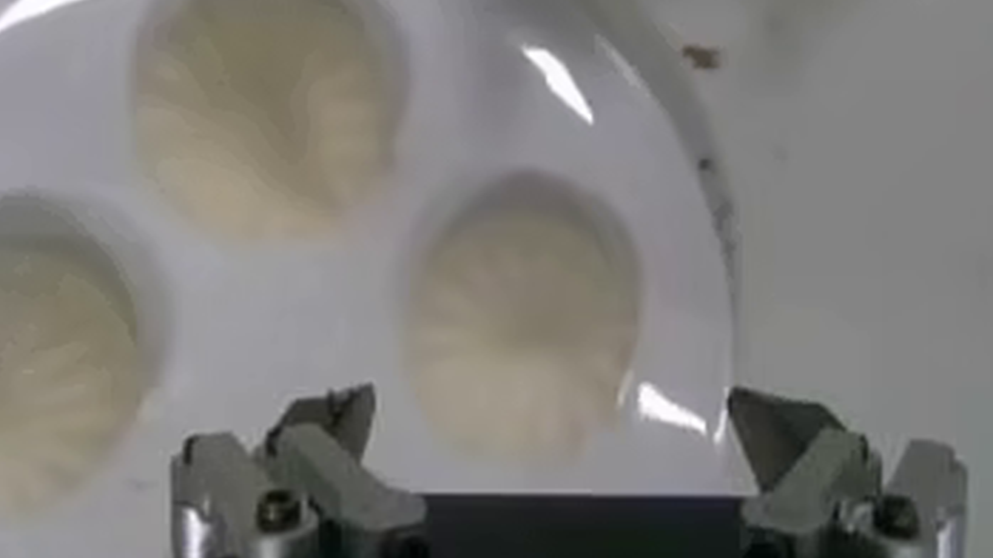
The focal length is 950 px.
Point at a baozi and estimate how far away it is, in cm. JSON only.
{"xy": [522, 314], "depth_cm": 32.4}
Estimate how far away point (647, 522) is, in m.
0.155
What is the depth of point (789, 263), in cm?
34.7
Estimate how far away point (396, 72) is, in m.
0.313
